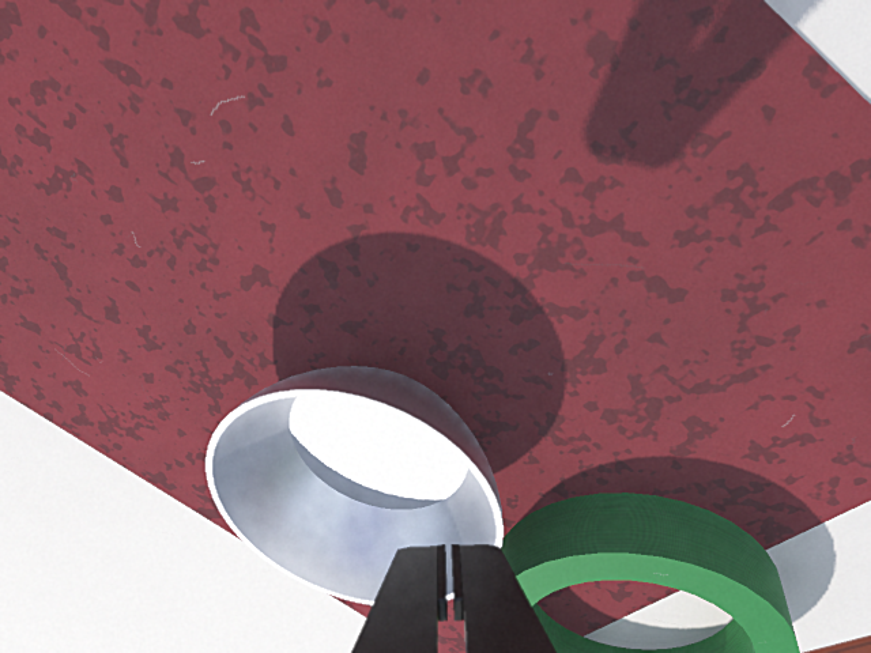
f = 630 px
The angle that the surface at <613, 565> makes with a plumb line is 90°.
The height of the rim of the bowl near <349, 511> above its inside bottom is 2.8cm.
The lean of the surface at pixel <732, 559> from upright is 0°.
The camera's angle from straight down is 35°.
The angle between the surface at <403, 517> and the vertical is 36°.
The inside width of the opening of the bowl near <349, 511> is 8.8cm.
